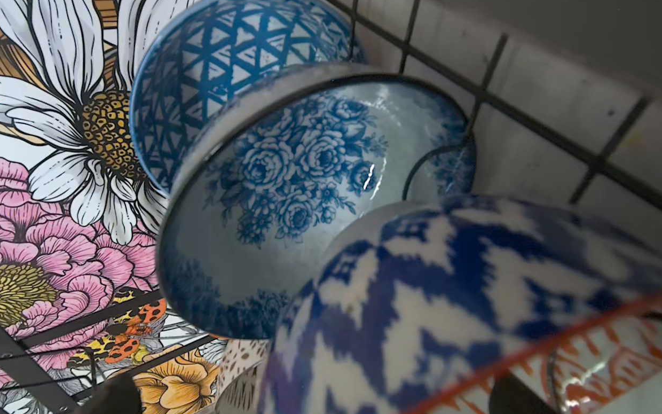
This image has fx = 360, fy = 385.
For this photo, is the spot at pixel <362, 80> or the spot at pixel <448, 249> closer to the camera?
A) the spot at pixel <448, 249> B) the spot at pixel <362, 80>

A) the spot at pixel <448, 249>

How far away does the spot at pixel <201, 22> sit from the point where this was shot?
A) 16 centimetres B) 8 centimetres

A) 16 centimetres

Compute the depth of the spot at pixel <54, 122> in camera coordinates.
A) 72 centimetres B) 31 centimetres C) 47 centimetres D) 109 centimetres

B) 31 centimetres

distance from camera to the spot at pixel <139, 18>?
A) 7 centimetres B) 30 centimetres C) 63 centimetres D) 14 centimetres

B) 30 centimetres

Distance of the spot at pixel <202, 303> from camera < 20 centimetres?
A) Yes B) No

A) Yes

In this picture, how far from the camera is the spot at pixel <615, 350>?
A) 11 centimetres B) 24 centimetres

A) 11 centimetres

